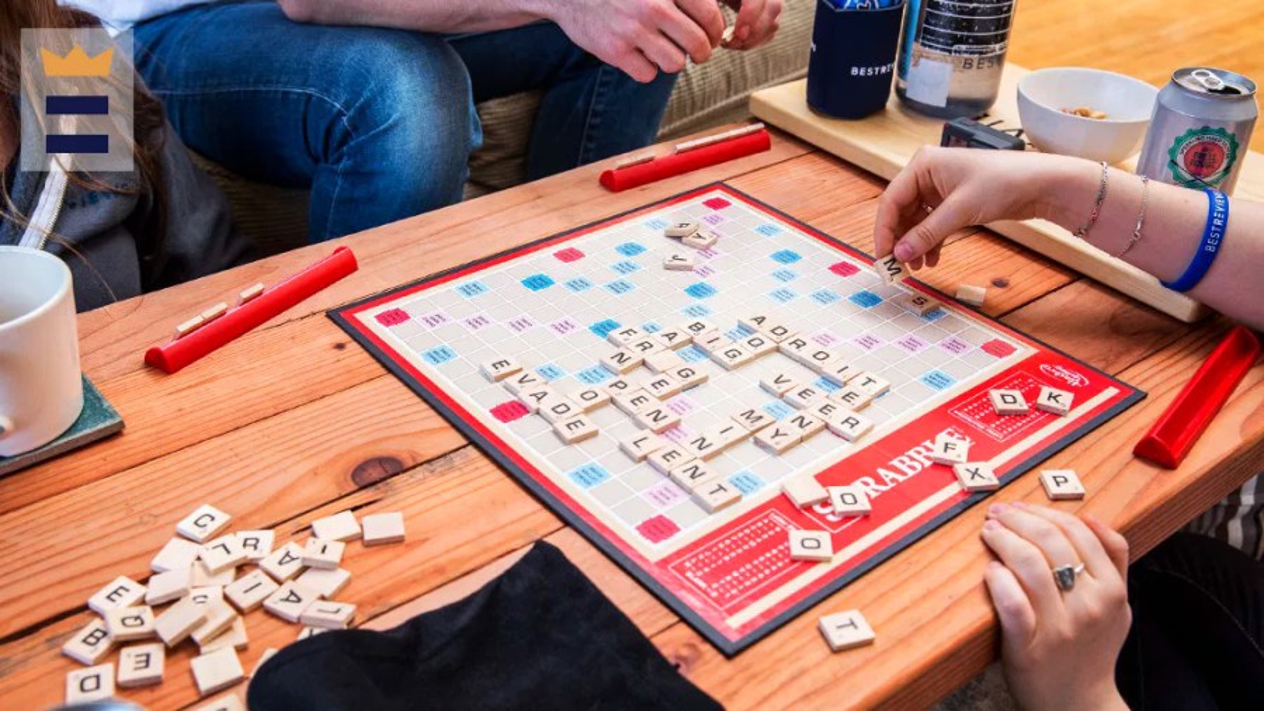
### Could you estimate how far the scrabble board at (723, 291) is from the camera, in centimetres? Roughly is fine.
Estimated at 106cm.

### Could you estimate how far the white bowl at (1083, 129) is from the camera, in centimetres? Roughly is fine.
Estimated at 116cm.

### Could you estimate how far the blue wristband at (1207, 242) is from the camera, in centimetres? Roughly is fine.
Estimated at 103cm.

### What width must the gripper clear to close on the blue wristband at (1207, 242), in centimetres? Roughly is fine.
1cm, roughly.

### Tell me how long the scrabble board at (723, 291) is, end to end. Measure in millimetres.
461mm end to end.

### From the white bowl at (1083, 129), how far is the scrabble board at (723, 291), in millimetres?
approx 290mm

